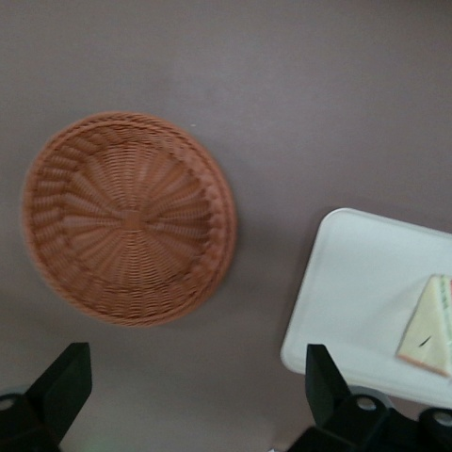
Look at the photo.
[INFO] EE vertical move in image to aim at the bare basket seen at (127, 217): up
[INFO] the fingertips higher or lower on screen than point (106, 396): higher
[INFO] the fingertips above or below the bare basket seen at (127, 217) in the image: below
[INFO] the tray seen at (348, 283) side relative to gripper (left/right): right
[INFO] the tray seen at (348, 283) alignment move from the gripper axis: right: 0.195 m, down: 0.090 m
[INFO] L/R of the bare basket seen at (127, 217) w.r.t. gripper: left
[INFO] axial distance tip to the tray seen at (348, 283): 0.372 m
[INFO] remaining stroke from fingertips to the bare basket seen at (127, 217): 0.375 m
